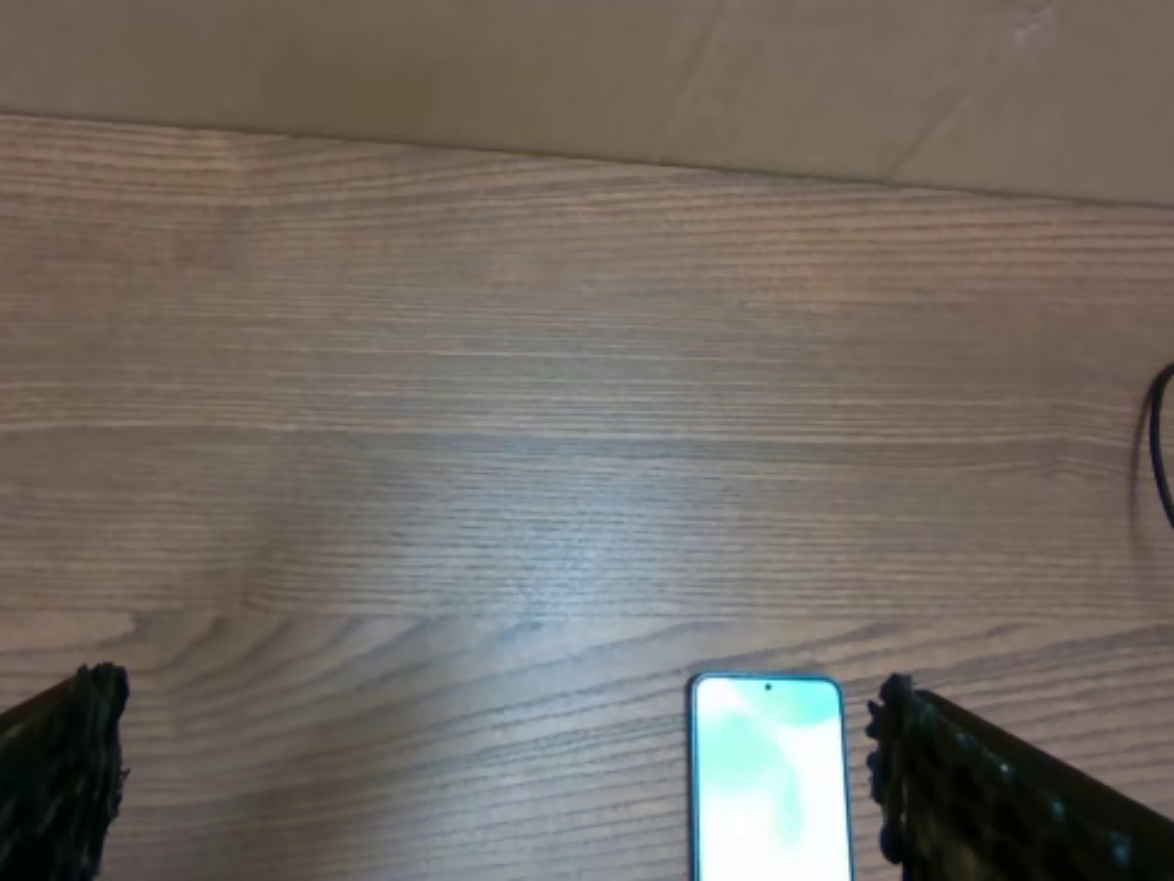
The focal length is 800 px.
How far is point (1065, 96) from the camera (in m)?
0.41
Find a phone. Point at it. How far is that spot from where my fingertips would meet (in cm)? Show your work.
Where the fingertips would meet: at (498, 723), depth ~ 9.5 cm
Phone: at (766, 718), depth ~ 37.8 cm
Ahead = object depth - fingertip depth = 37.8 - 9.5 = 28.3 cm
Right of the fingertips ~ 12.5 cm
Down from the fingertips ~ 9.8 cm
Straight-line distance = sqrt(ahead**2 + right**2 + down**2) = sqrt(28.3**2 + 12.5**2 + 9.8**2) = 32.5 cm
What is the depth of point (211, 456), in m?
0.38
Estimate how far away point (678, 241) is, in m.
0.45
